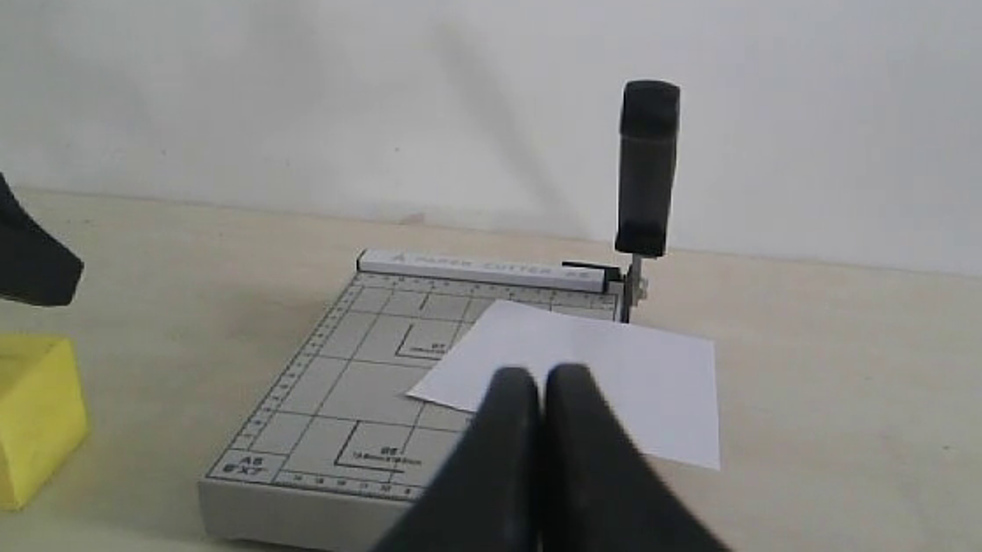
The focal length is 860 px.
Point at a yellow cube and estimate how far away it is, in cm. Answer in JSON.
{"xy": [34, 398], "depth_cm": 42.7}
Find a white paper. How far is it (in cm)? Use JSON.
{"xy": [656, 373], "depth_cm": 47.1}
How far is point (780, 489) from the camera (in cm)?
44.6
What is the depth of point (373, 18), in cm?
67.8
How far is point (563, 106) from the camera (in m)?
0.678
